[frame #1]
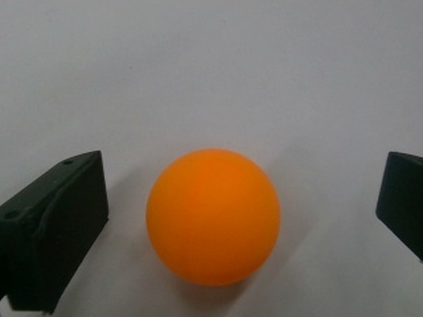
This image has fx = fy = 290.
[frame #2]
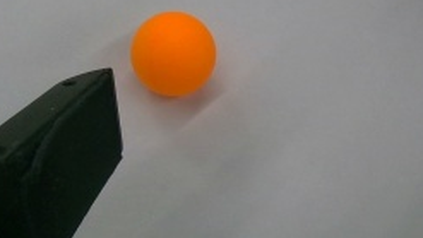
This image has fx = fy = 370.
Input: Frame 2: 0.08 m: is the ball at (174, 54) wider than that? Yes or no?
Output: no
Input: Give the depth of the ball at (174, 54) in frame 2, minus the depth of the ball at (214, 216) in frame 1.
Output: 0.09 m
